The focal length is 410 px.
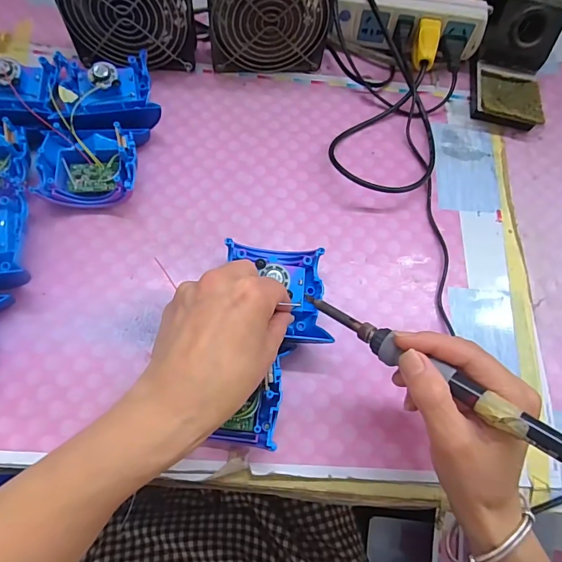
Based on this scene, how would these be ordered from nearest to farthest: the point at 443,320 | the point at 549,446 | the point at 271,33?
the point at 549,446 < the point at 443,320 < the point at 271,33

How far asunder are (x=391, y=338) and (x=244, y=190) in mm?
210

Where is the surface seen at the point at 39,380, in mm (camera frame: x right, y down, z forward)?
(-186, 77, 314)

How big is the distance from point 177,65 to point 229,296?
0.323 meters

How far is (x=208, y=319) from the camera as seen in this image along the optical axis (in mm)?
229

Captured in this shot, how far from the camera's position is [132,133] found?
0.371 m

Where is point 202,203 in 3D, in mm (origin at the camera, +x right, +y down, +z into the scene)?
(-75, -74, 387)

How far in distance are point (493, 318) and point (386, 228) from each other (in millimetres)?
124

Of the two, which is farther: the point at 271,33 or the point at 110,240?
the point at 271,33

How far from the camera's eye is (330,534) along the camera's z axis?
16.90 inches

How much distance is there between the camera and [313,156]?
41.3cm

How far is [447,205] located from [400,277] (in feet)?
0.315

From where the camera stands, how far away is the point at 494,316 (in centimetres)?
36.5

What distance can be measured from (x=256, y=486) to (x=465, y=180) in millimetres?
348

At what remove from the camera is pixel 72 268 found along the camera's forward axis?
0.348 metres

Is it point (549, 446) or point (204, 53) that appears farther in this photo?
point (204, 53)

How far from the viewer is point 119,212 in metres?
0.375

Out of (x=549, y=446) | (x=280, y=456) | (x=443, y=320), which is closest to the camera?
(x=549, y=446)

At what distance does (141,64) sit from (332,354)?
13.27 inches

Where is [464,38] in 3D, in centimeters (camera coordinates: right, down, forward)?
(19.9, -26.2, 44.0)

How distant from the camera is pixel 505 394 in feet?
0.755

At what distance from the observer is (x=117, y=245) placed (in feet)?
1.184

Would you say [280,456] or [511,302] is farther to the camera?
[511,302]
